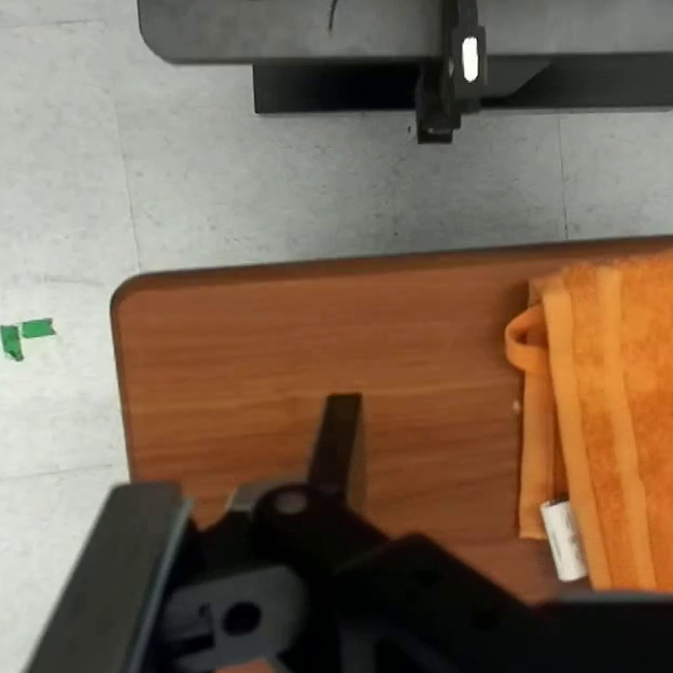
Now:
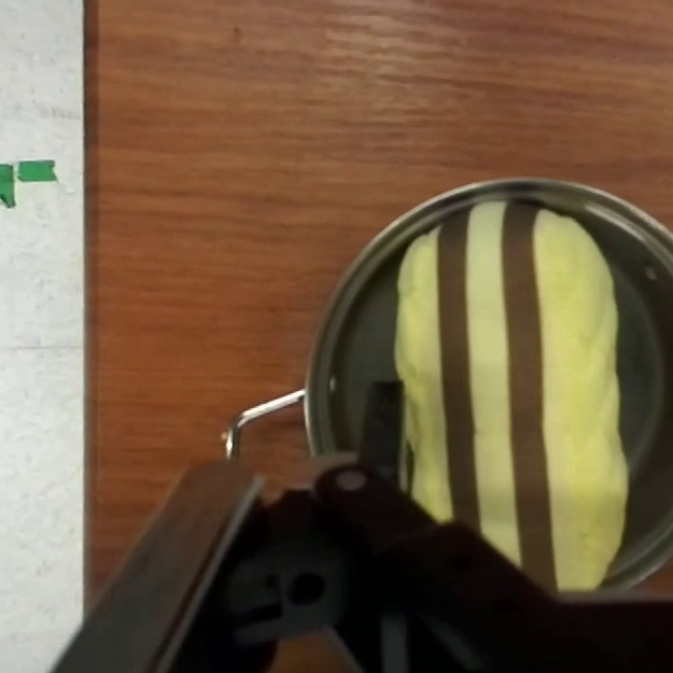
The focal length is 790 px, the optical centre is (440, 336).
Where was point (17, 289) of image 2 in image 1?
[34, 426]
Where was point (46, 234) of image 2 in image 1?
[53, 379]
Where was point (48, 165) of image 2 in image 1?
[47, 322]
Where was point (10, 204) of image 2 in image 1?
[18, 357]
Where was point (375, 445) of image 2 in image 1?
on the gripper
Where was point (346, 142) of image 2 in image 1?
hidden
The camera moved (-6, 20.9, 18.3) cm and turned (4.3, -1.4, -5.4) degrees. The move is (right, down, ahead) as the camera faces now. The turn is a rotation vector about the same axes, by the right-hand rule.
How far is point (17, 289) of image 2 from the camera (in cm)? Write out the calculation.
Same point in image 1: (34, 426)
Lens distortion: small
Without the rotation = (34, 426) rotated by (-4.3, 1.4, 5.4) degrees = (45, 447)
Disparity in y = 447 - 289 = 158 px
Pixels from centre = 447 - 336 = 111 px
Depth = (focal length · move down - pixels from centre · move ahead) / disparity = (790 · 20.9 - 111 · 18.3) / 158 = (16511 - 2031.3) / 158 = 14479.7 / 158 = 91.6 cm
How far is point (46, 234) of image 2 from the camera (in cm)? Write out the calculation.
Same point in image 1: (53, 379)
Lens distortion: small
Without the rotation = (53, 379) rotated by (-4.3, 1.4, 5.4) degrees = (70, 402)
Disparity in y = 402 - 234 = 168 px
Pixels from centre = 402 - 336 = 66 px
Depth = (focal length · move down - pixels from centre · move ahead) / disparity = (790 · 20.9 - 66 · 18.3) / 168 = (16511 - 1207.8) / 168 = 15303.2 / 168 = 91.1 cm
